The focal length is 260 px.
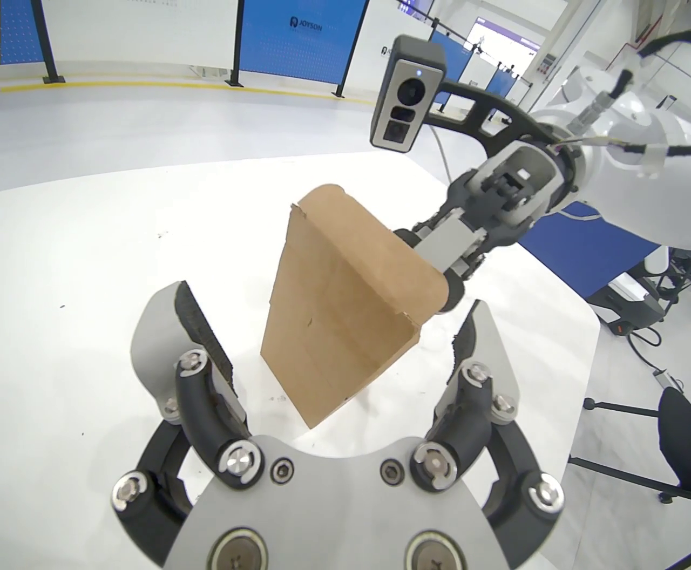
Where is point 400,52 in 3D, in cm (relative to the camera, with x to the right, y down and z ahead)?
(3.8, -14.3, 14.6)

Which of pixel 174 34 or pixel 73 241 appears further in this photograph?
pixel 174 34

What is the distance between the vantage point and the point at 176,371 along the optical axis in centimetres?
7.3

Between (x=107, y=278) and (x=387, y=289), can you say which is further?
(x=107, y=278)

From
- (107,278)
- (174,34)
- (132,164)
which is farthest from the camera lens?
(174,34)

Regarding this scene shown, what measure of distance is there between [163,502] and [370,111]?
3.92 m

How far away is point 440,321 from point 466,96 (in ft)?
0.79

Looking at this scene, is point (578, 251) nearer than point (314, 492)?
No

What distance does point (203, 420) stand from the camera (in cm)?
6.4

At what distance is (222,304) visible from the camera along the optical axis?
0.26 metres

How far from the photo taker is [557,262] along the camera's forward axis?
45.56 inches

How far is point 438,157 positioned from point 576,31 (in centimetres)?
431.7

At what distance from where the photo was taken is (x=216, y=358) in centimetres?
8.9

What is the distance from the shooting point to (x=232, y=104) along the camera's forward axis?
205.7 centimetres

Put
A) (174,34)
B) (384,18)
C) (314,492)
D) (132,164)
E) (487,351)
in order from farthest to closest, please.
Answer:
(384,18), (174,34), (132,164), (487,351), (314,492)

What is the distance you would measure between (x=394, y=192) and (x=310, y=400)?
1.480 ft

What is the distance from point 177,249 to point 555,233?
1.47 m

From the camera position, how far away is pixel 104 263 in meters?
0.24

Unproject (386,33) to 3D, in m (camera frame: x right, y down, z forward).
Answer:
(0.600, -3.092, 2.905)

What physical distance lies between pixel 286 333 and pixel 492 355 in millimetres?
126

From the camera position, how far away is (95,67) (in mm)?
1680

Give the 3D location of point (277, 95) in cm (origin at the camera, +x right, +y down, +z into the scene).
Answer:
(-59.4, -196.5, 250.7)

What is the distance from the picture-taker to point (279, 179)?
419 millimetres
